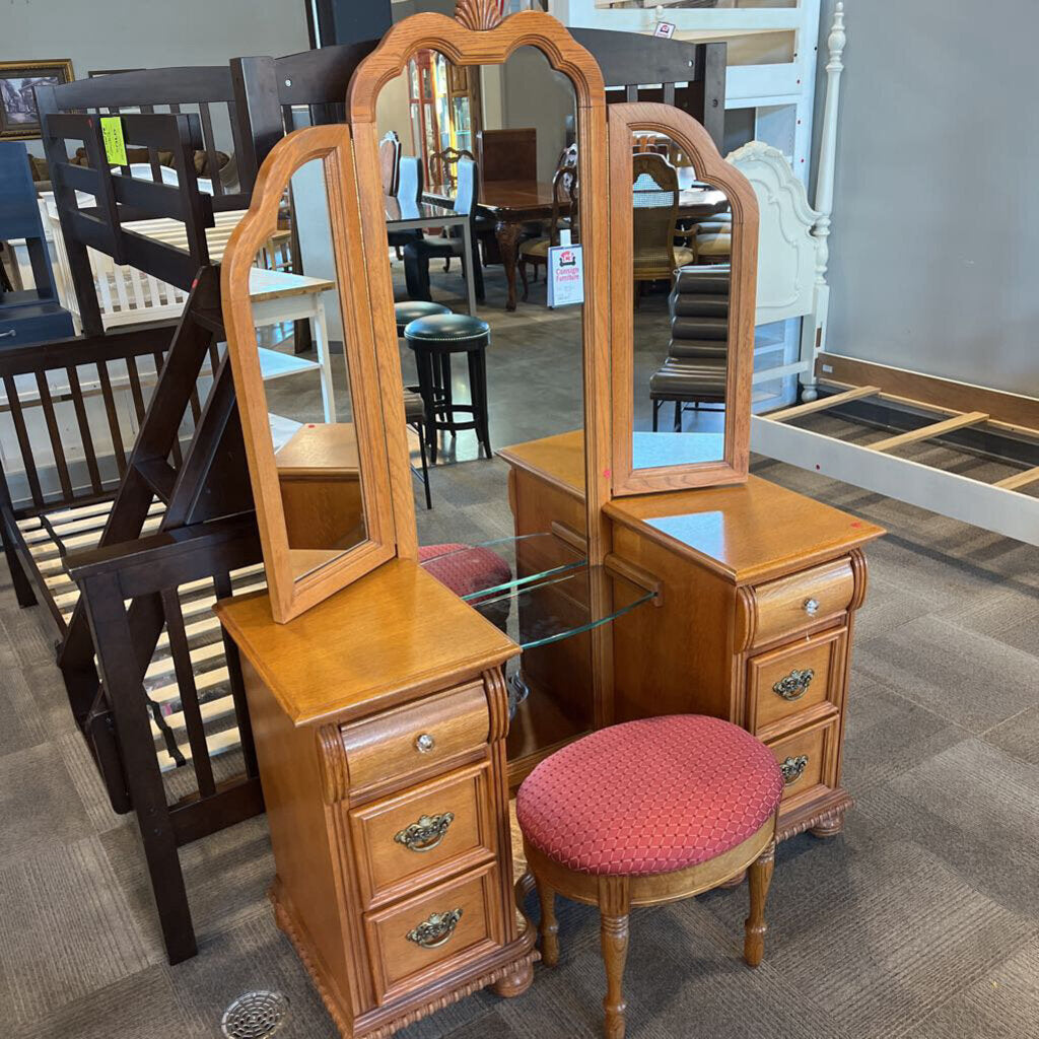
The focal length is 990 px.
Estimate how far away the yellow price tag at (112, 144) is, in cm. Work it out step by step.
Opposite edges: (109, 116), (118, 167)
True size ≈ 11.4 cm
Apparent size = √((118 − 109)² + (167 − 116)²) = 52 px
Depth = focal length × true size ÷ apparent size = 990 × 11.4 ÷ 52 = 217.0 cm
